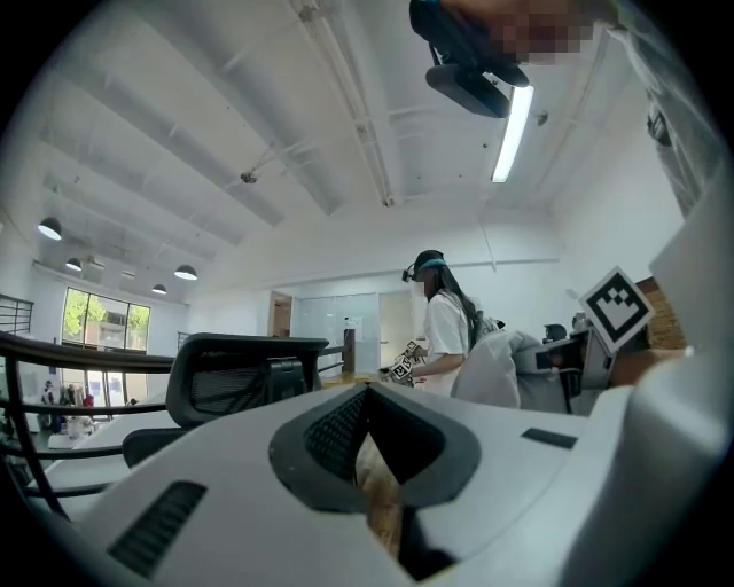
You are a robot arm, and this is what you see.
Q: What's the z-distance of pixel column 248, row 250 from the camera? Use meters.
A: Close to 4.022 m.
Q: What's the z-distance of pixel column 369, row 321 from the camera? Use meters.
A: Close to 4.802 m.
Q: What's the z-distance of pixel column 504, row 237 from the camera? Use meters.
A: Close to 2.223 m.
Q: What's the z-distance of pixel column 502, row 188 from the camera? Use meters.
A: Close to 2.147 m.
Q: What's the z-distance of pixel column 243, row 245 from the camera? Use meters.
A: Close to 4.107 m.
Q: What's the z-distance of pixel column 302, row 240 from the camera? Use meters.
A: Close to 3.478 m.
